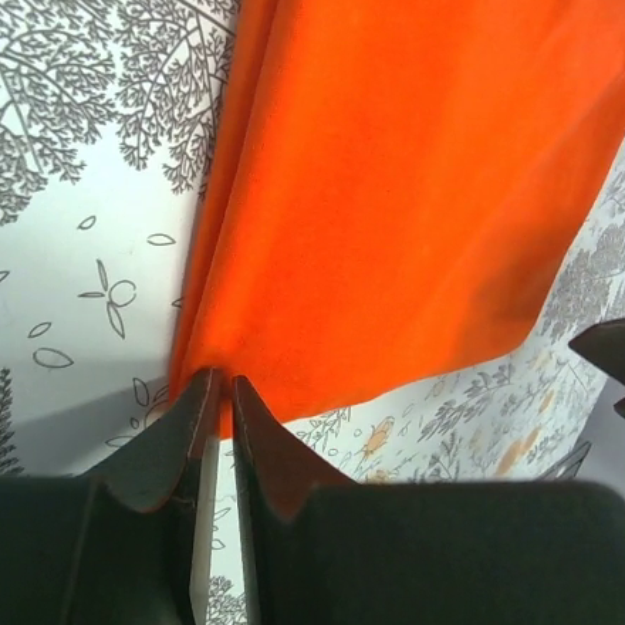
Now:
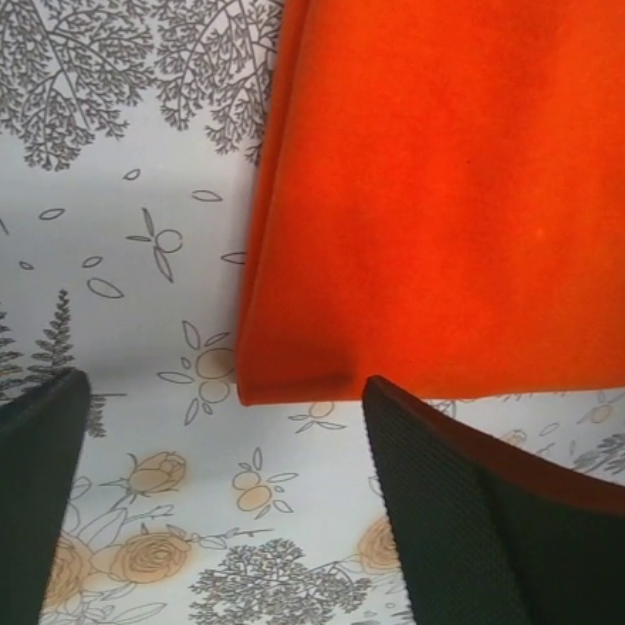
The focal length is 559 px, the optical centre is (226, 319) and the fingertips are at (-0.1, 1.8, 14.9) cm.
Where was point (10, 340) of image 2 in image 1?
out of view
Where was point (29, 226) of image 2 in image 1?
out of view
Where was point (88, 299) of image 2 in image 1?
[34, 373]
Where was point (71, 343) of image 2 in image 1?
[12, 429]
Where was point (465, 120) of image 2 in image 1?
[383, 153]
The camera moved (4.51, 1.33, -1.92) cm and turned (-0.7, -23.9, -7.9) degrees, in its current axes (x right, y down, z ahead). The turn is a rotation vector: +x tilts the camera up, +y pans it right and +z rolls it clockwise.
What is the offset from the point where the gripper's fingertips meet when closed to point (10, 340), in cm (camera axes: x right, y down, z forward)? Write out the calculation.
Match in image 1: out of view, so can't triangulate
Depth by eye ≈ 14.5 cm
Right of the camera = (x - centre x) * depth / focal length = (10 - 226) * 14.5 / 559 = -5.6 cm
Down from the camera = (y - centre y) * depth / focal length = (340 - 319) * 14.5 / 559 = 0.5 cm
From the fingertips = (right, down, depth) - fingertips = (-5.6, 0.5, 14.5) - (-0.1, 1.8, 14.9) = (-5.5, -1.3, -0.4) cm
If I closed now, would that point be between the fingertips? no
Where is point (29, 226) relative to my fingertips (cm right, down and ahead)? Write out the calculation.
Match in image 1: out of view, so can't triangulate
Depth by eye ≈ 13.2 cm
Right of the camera = (x - centre x) * depth / focal length = (29 - 226) * 13.2 / 559 = -4.7 cm
Down from the camera = (y - centre y) * depth / focal length = (226 - 319) * 13.2 / 559 = -2.2 cm
From the fingertips = (right, down, depth) - fingertips = (-4.7, -2.2, 13.2) - (-0.1, 1.8, 14.9) = (-4.6, -4.0, -1.7) cm
If I closed now, would that point be between the fingertips? no
